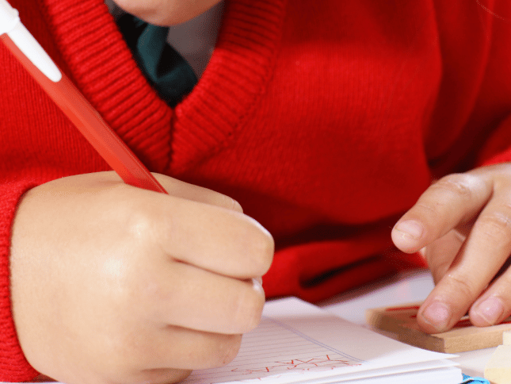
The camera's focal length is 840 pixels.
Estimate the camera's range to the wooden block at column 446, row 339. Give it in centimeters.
Its depth is about 26.4 centimeters.
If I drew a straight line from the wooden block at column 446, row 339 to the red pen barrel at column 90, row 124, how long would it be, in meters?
Around 0.128 meters.
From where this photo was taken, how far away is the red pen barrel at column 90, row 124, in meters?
It's 0.234 meters away.
